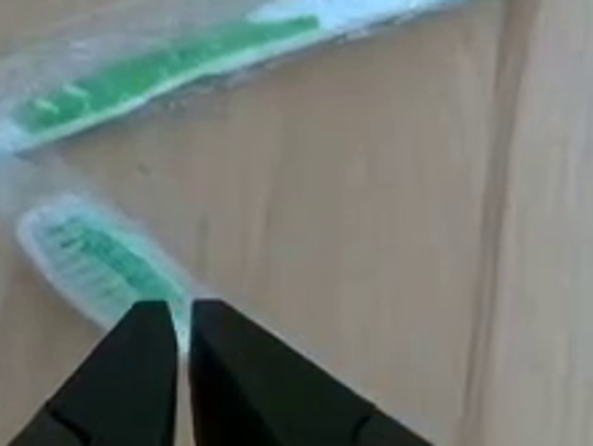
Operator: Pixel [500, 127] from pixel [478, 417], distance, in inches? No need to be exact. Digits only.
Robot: 2
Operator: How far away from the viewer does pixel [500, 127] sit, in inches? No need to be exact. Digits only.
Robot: 8
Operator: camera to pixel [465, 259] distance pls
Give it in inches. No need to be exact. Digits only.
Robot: 7
